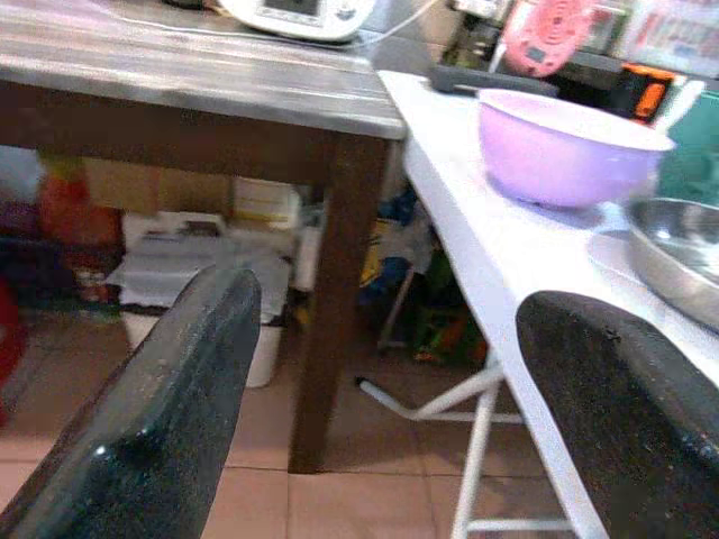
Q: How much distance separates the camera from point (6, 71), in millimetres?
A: 405mm
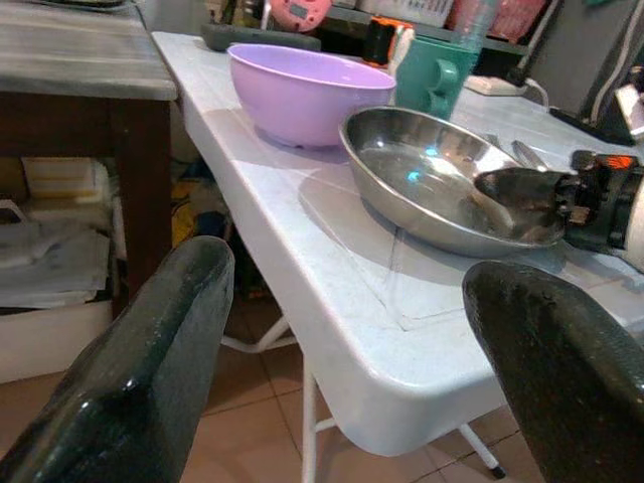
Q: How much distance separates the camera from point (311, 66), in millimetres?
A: 399mm
